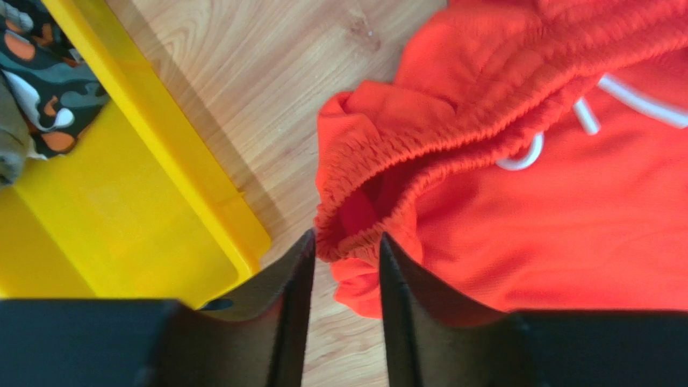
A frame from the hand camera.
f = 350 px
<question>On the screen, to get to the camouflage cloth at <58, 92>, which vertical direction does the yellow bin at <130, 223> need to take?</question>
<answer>up</answer>
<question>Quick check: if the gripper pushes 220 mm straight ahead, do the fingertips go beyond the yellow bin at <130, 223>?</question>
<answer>Yes.</answer>
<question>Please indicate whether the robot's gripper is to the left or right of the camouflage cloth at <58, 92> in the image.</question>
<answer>right</answer>
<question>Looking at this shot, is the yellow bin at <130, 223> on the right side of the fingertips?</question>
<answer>No.</answer>
